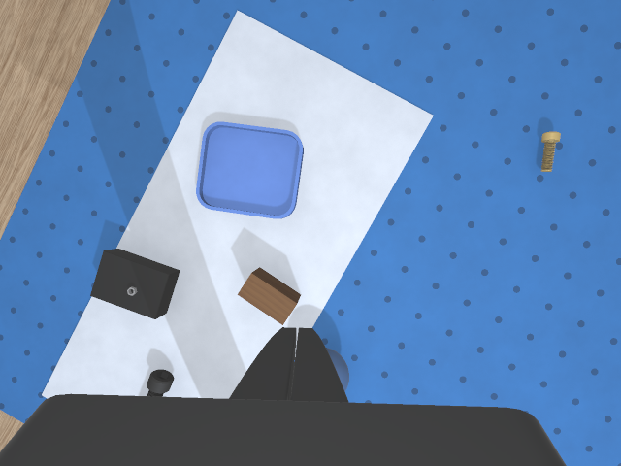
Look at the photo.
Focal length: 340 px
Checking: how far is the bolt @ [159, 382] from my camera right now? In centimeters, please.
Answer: 44.5 cm
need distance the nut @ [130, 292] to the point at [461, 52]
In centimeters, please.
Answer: 52.0 cm
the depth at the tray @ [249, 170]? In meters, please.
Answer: 0.450 m
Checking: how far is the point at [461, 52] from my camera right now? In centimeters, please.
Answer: 43.0 cm
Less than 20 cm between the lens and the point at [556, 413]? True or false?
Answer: false
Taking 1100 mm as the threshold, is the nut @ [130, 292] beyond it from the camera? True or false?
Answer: false
